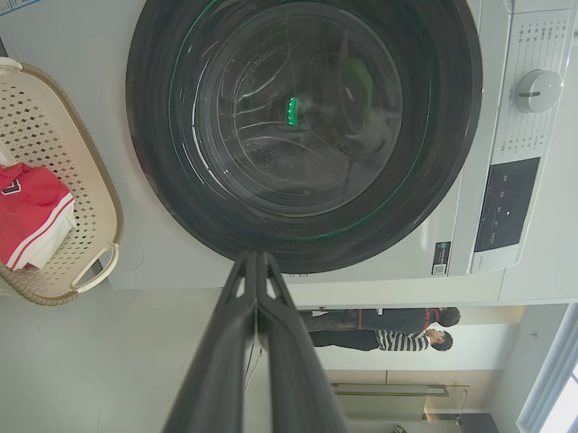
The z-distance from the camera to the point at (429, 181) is 43 centimetres.
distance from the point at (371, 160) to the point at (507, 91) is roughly 19 centimetres
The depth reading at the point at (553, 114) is 43 centimetres.
